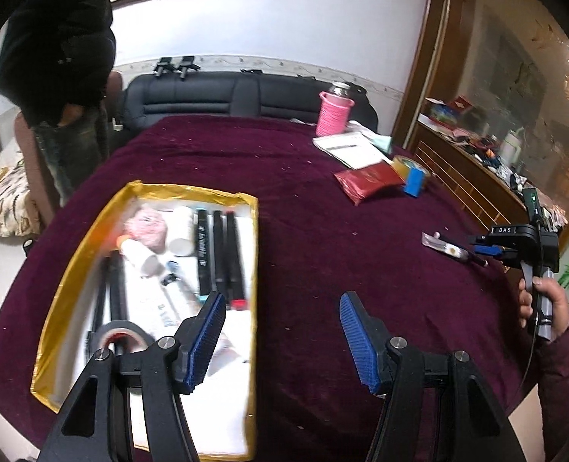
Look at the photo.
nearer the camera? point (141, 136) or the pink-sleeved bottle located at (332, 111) Point (141, 136).
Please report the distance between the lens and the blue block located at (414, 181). ~48.2 centimeters.
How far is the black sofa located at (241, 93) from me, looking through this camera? ~129.6 centimeters.
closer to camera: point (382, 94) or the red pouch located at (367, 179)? The red pouch located at (367, 179).
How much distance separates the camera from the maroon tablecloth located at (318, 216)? ~36.0 centimeters.
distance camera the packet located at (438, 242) ~35.1 centimeters.
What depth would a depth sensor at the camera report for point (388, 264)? ~30.8 centimeters.
